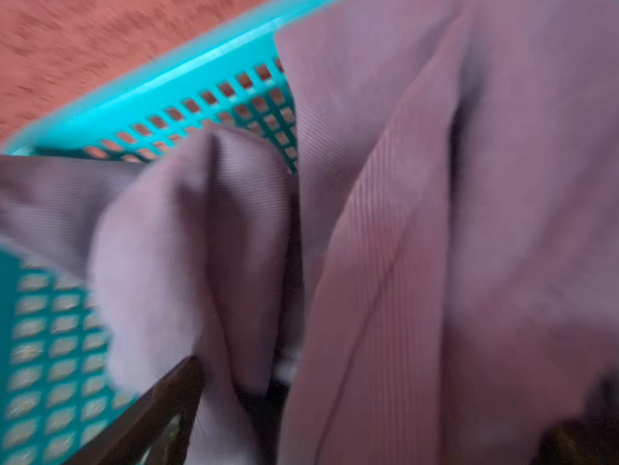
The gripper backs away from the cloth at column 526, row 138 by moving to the left.
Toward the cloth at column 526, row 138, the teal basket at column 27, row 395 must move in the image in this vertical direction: up.
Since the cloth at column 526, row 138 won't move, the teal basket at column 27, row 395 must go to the right in the image to meet it.
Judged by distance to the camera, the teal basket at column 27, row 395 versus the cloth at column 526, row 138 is farther.
